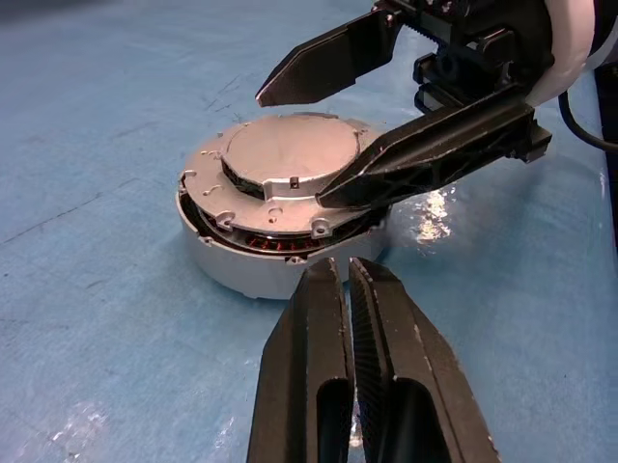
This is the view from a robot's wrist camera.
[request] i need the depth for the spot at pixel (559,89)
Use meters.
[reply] 0.145m
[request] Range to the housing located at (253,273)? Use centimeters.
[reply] 14.0cm
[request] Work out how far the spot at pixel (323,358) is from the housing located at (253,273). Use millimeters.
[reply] 81mm
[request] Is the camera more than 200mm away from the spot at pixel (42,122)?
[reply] yes
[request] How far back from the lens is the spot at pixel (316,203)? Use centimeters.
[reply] 14.2cm
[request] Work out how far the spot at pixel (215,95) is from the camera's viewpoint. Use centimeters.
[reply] 31.4cm
